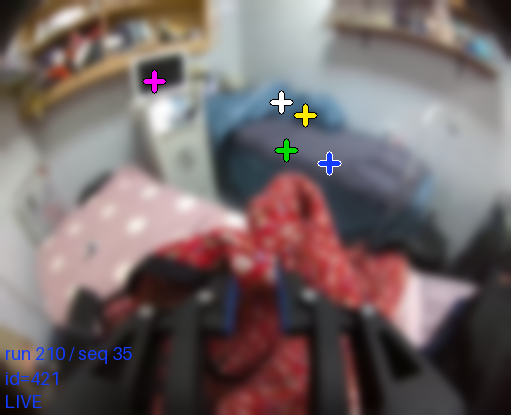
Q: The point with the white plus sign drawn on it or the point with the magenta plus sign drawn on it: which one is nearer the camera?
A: the point with the magenta plus sign drawn on it
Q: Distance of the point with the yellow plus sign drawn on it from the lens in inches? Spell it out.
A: fifty-one inches
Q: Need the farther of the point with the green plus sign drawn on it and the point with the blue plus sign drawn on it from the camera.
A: the point with the green plus sign drawn on it
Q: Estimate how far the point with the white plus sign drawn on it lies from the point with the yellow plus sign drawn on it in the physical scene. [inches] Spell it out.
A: nine inches
